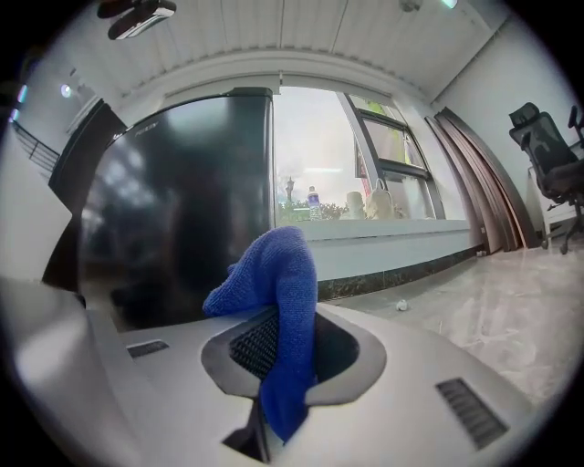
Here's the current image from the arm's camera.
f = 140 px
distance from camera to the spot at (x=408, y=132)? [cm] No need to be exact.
In this image, the depth of the spot at (x=408, y=132) is roughly 138 cm.
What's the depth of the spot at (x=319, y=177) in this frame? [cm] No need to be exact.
The range from the camera to the spot at (x=319, y=177) is 114 cm.
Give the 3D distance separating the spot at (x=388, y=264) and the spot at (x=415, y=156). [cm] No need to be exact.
Going straight from the spot at (x=388, y=264) to the spot at (x=415, y=156) covers 182 cm.
